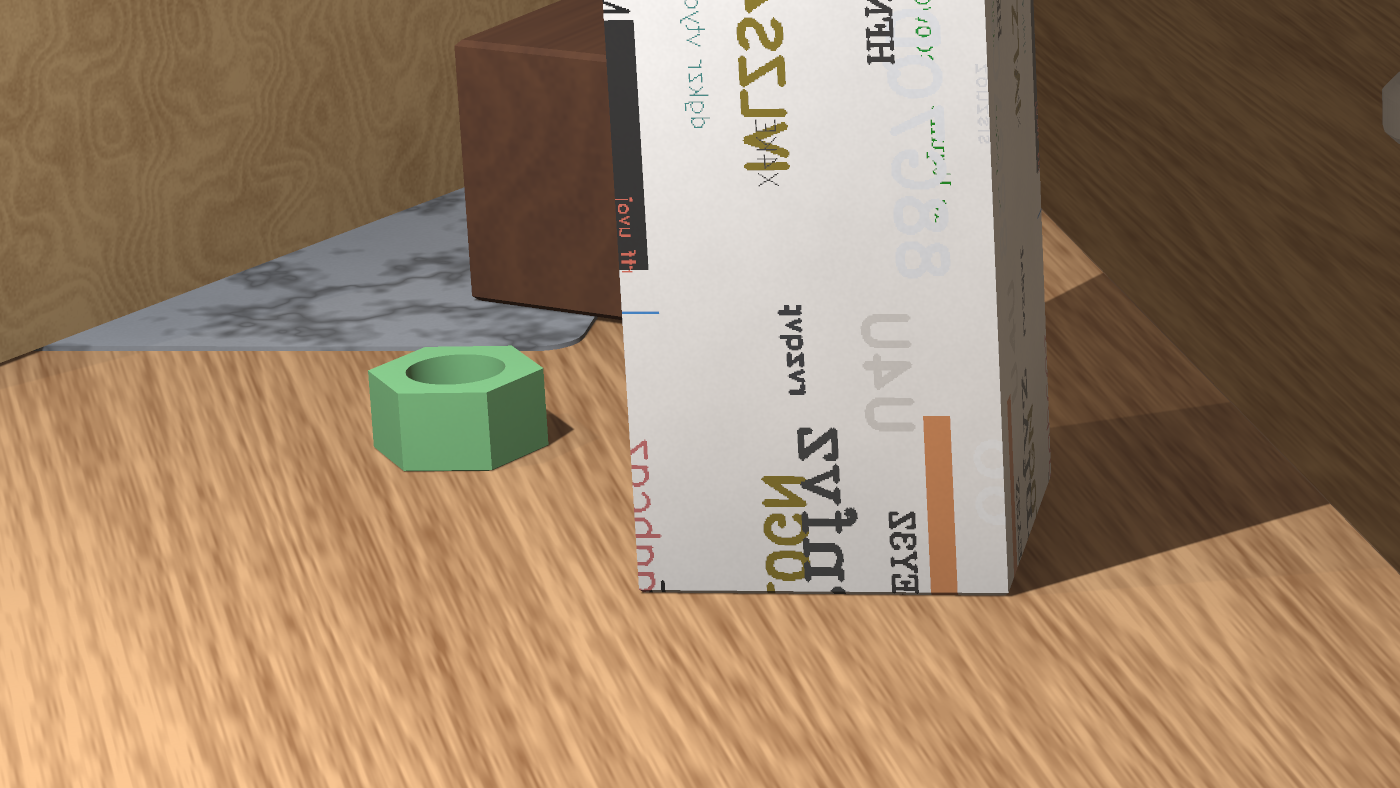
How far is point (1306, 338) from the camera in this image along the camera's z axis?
379.7 cm

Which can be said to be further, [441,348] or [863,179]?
[441,348]

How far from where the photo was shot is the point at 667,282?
3.363 ft

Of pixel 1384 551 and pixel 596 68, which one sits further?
pixel 1384 551

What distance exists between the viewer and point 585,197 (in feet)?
3.968

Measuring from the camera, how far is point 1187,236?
13.303 feet

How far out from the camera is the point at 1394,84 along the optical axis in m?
2.643

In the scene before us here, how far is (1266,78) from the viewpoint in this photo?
4484 mm

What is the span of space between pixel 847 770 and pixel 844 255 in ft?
0.368

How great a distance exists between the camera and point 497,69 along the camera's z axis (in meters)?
1.213

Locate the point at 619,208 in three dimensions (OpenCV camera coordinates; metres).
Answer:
(-0.015, -0.035, 1.022)

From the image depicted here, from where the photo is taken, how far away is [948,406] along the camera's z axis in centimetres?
102.3

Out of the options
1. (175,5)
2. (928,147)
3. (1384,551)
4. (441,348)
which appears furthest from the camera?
(1384,551)

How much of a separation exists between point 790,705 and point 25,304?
0.963ft

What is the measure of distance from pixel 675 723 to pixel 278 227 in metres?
0.328

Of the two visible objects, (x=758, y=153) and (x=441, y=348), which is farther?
(x=441, y=348)

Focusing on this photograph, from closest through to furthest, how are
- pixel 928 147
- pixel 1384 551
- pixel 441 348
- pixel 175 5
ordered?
pixel 928 147 → pixel 441 348 → pixel 175 5 → pixel 1384 551

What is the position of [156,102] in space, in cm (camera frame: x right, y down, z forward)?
(-12.3, -6.6, 123.8)

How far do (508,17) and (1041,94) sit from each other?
3.162 m

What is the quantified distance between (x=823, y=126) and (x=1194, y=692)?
0.126m

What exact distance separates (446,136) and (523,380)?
20.6 cm

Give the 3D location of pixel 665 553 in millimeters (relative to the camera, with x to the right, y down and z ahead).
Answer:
(-7, 30, 1042)

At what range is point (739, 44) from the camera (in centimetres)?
100.8
